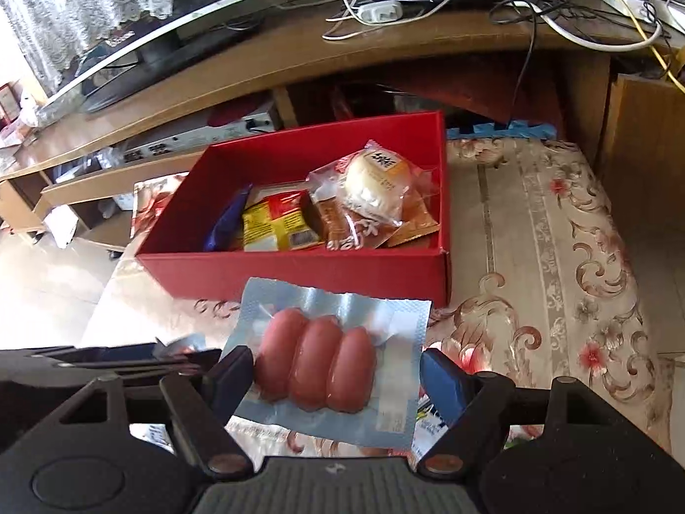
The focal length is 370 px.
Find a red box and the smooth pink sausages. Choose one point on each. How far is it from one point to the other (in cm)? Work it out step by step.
Red box: pixel (292, 270), depth ~ 27.5 cm
Smooth pink sausages: pixel (317, 365), depth ~ 13.2 cm
Offset across the image ~ 4.2 cm
Depth offset = 27.5 - 13.2 = 14.3 cm
Total distance = sqrt(offset across the image**2 + depth offset**2) = sqrt(4.2**2 + 14.3**2) = 14.9 cm
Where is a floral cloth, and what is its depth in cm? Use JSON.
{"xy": [554, 231], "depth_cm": 28.5}
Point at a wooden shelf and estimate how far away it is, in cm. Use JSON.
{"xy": [242, 64], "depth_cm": 42.8}
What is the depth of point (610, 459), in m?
0.047
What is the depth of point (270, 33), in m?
0.512
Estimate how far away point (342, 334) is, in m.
0.143
